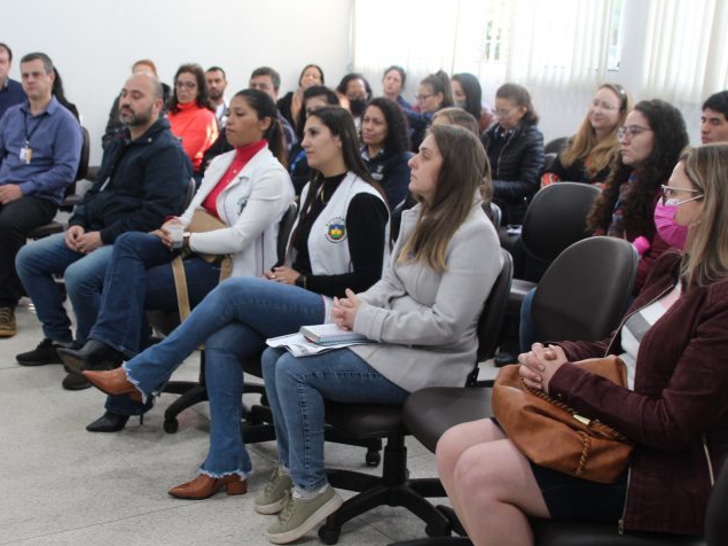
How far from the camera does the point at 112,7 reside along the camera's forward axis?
24.9 ft

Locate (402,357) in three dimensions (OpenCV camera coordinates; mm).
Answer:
(106, 233, 2594)

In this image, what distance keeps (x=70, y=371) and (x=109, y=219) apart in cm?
69

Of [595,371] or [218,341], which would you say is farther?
[218,341]

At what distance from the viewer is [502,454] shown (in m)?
2.02

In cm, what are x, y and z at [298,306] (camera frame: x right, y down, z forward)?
(-21, 11, 293)

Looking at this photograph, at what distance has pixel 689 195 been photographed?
2138mm

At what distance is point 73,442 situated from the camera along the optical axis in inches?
131

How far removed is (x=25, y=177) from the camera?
16.1 feet

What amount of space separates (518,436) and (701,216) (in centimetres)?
61

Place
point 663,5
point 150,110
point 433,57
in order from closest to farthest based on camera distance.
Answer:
point 150,110 → point 663,5 → point 433,57

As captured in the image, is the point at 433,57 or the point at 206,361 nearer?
the point at 206,361

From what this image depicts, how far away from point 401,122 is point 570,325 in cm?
165

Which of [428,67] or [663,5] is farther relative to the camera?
[428,67]

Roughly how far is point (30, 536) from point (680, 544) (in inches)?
69.3

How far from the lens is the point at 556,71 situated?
255 inches

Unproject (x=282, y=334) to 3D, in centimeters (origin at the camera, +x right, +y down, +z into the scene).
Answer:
(-26, 19, 295)

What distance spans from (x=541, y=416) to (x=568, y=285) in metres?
0.78

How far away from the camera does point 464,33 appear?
736 cm

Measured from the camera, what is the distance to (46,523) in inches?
106

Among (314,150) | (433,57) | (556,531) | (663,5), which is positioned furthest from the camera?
(433,57)

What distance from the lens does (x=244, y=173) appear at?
11.9ft

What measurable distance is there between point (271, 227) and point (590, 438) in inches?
75.1
